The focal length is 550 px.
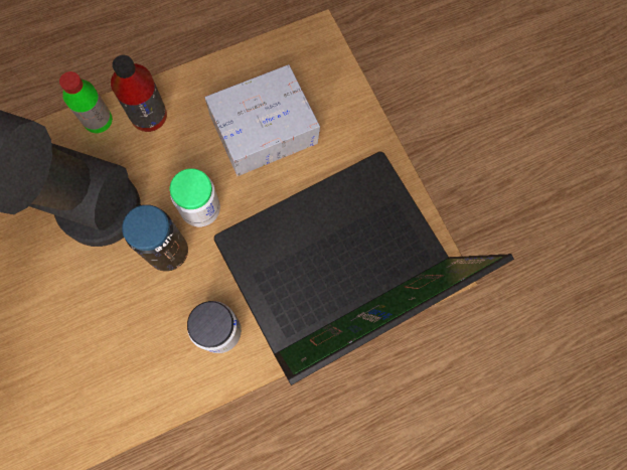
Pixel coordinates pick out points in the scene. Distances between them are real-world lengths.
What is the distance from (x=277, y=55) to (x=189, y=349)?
52.7cm

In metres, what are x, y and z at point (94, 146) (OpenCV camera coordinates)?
(-0.367, -0.148, 0.915)

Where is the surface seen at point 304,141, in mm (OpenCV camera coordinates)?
(-15, -153, 902)

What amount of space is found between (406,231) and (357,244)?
8.2cm

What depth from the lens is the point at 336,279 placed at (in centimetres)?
86.8

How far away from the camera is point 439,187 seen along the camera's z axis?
159.9 centimetres

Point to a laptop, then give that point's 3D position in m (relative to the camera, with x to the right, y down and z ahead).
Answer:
[342, 266], at (0.046, 0.049, 0.873)

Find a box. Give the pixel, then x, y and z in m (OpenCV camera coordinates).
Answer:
[263,120], at (-0.080, -0.181, 0.870)

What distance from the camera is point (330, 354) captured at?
0.656 m

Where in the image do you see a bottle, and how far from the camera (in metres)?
(138, 95), 0.820 metres

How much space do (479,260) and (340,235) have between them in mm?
229

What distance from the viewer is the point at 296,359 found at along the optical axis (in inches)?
28.27

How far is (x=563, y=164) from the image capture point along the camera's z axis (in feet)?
5.373

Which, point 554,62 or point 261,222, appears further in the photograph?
point 554,62

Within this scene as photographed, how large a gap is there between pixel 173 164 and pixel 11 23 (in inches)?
45.04

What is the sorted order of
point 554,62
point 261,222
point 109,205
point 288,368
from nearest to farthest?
1. point 288,368
2. point 109,205
3. point 261,222
4. point 554,62

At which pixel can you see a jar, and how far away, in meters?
(155, 238), 0.728 meters

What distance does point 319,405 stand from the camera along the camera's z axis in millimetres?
1428

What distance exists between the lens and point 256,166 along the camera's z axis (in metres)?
0.910

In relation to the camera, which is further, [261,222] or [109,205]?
[261,222]

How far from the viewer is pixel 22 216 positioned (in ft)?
2.883
